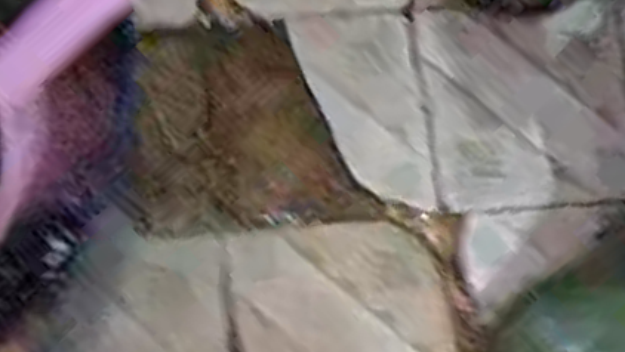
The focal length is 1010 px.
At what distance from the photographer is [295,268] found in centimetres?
92.2

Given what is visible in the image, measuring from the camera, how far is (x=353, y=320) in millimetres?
926

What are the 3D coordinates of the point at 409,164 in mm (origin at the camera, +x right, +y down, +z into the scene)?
(88, -11, 947)

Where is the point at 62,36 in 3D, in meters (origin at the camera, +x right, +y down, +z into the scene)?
(-0.132, -0.074, 0.521)

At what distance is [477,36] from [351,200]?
0.200 meters

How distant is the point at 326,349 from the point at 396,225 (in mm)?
129

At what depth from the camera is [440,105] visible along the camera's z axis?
961mm

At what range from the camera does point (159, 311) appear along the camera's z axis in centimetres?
89.0

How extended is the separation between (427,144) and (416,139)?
10 millimetres

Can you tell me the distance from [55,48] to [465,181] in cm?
51.0

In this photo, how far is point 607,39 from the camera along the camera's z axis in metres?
0.987

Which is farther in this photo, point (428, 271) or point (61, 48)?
point (428, 271)

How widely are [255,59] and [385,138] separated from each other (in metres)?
0.142

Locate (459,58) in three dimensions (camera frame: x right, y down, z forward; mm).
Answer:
(138, -112, 971)

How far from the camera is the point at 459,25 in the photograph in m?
0.974

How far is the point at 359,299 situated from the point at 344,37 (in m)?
0.246

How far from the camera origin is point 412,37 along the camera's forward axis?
38.18 inches

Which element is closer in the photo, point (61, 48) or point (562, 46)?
point (61, 48)

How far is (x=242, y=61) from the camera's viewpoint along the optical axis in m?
0.936

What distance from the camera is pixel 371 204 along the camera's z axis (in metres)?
0.936

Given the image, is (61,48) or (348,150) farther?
(348,150)
